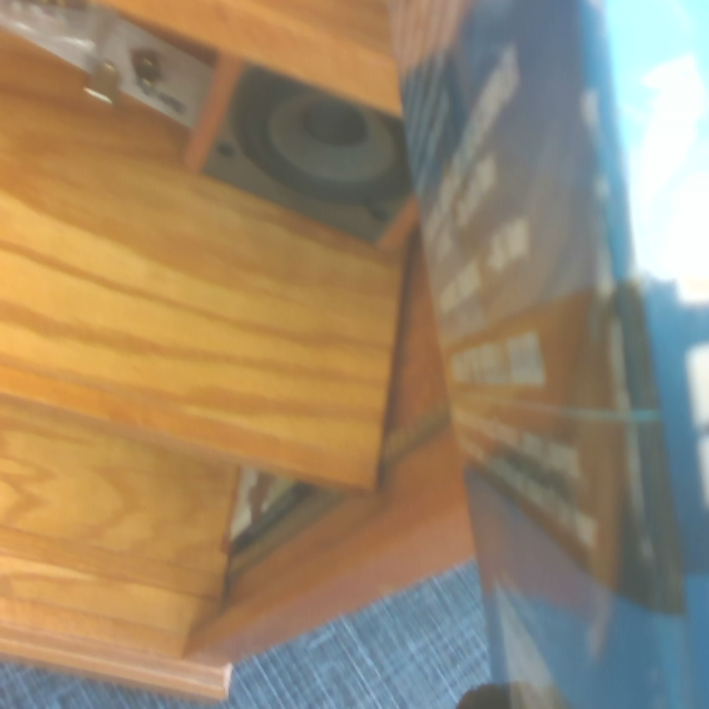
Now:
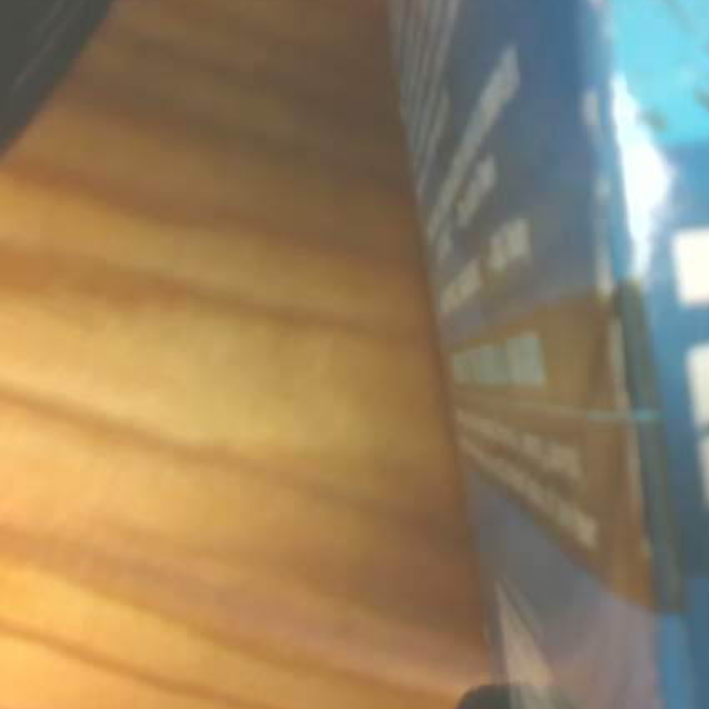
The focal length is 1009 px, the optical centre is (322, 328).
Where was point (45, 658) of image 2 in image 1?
[19, 265]
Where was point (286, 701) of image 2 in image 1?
[210, 308]
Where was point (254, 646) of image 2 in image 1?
[185, 268]
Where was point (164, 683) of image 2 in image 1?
[114, 289]
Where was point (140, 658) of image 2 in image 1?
[95, 270]
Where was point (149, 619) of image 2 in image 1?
[100, 244]
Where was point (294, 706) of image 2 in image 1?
[216, 312]
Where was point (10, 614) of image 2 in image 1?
out of view
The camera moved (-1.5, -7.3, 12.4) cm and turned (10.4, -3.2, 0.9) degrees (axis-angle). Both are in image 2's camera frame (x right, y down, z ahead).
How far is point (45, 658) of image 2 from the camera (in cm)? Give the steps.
Match in image 1: (19, 265)
Lens distortion: small
Corrected for the turn = (19, 265) rotated by (-10.4, 3.2, -0.9) degrees = (79, 453)
Parallax in y = 453 - 658 = -205 px
Pixels from centre = 453 - 328 = 125 px
Depth = (focal length * move down - pixels from centre * move ahead) / parallax = (1009 * (-7.3) - 125 * 12.4) / (-205) = (-7365.7 - 1550) / (-205) = -8915.7 / (-205) = 43.5 cm
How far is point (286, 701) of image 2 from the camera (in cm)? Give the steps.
Match in image 1: (210, 308)
Lens distortion: small
Corrected for the turn = (210, 308) rotated by (-10.4, 3.2, -0.9) degrees = (267, 494)
Parallax in y = 494 - 701 = -207 px
Pixels from centre = 494 - 328 = 166 px
Depth = (focal length * move down - pixels from centre * move ahead) / parallax = (1009 * (-7.3) - 166 * 12.4) / (-207) = (-7365.7 - 2058.4) / (-207) = -9424.1 / (-207) = 45.5 cm
